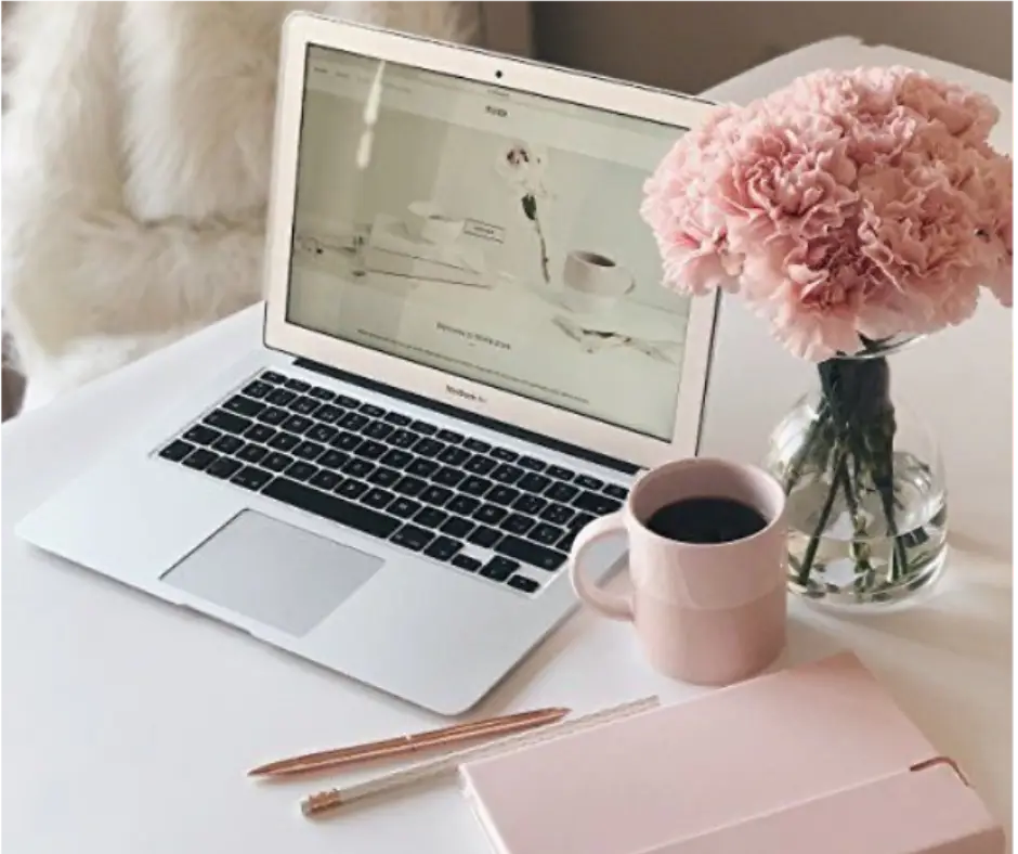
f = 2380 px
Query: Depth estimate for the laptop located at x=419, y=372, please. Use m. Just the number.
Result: 1.312
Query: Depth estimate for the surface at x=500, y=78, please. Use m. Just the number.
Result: 1.252
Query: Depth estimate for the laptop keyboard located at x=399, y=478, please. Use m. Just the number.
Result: 1.261
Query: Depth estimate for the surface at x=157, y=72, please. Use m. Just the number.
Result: 1.682
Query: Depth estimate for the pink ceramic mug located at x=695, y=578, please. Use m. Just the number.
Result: 1.091
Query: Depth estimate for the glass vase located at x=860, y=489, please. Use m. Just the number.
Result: 1.147
